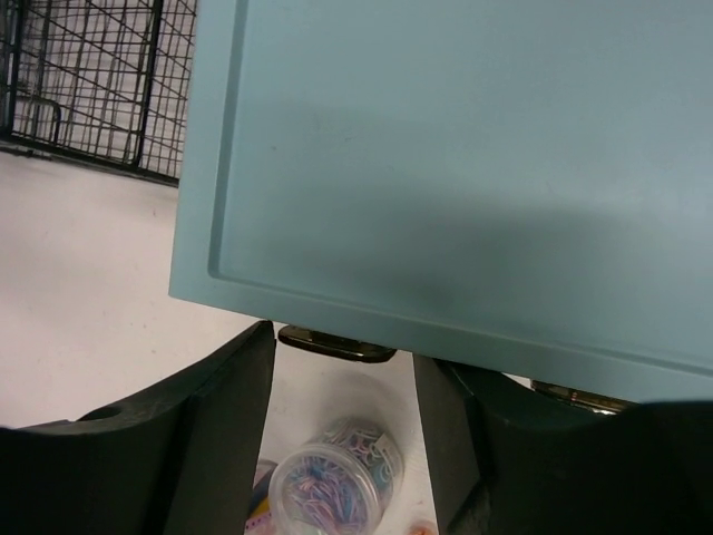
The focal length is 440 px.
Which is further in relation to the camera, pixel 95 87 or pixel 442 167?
pixel 95 87

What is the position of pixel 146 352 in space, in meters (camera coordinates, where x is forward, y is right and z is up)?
(0.329, -0.160, -0.062)

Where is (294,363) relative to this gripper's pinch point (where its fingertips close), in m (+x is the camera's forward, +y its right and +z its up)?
(0.133, -0.036, -0.040)

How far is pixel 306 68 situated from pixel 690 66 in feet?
0.26

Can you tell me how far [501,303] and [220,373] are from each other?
0.204 ft

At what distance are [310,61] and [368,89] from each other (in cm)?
1.8

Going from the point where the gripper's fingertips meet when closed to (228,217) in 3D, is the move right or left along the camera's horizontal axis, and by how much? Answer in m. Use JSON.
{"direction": "left", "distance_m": 0.030}

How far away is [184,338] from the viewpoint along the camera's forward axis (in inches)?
12.42

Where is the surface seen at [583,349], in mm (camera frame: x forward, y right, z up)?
(86, 44, -15)

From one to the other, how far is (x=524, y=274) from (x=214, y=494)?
75 millimetres

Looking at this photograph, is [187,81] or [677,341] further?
[187,81]

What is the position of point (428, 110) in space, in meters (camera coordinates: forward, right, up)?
(0.097, 0.015, 0.035)

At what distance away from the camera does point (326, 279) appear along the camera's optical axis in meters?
0.11

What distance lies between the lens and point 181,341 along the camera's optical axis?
0.32 m

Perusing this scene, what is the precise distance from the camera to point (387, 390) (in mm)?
260

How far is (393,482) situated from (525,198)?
20.1cm

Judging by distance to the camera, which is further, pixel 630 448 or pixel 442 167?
pixel 442 167

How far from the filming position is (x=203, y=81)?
0.12 metres

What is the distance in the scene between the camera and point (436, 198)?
9.7cm

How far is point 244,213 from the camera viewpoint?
0.385 feet

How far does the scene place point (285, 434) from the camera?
28.6 centimetres

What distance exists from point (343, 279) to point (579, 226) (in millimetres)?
52

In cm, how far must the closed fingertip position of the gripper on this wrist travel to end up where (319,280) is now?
4.4

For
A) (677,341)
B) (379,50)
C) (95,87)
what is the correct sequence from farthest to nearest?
1. (95,87)
2. (379,50)
3. (677,341)

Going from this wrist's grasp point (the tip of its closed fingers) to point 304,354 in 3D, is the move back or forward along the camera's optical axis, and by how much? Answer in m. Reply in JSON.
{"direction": "forward", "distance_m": 0.130}

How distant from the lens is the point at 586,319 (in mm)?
86

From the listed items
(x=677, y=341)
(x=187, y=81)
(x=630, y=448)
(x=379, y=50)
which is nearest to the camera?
(x=630, y=448)
